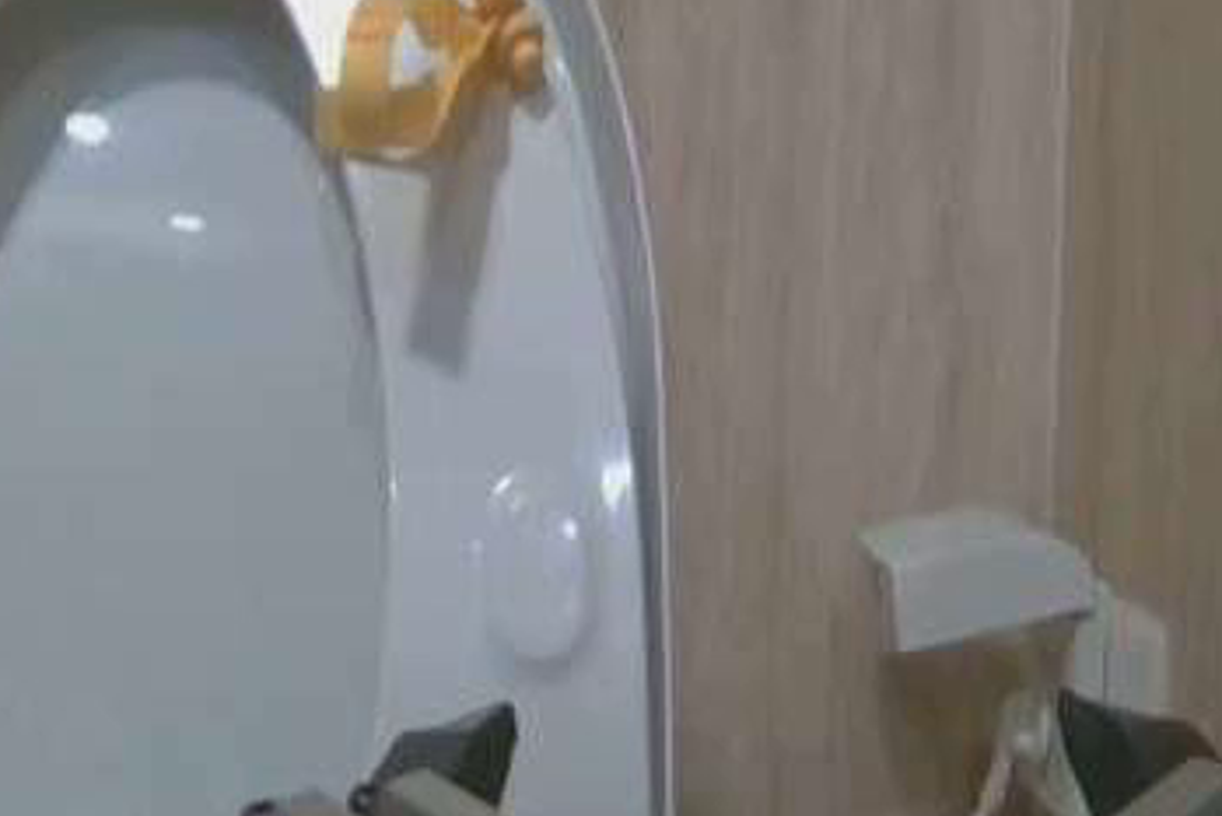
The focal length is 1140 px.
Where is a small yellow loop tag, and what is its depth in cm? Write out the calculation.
Pixel: (484, 40)
Edges: (318, 103), (531, 13)
Apparent size = √((531 − 318)² + (103 − 13)²) = 231 px
True size ≈ 7.1 cm
Depth = focal length × true size / apparent size = 1140 × 7.1 / 231 = 35.0 cm
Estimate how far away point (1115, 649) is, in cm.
58.5
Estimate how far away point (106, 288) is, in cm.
40.1
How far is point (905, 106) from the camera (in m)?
0.712
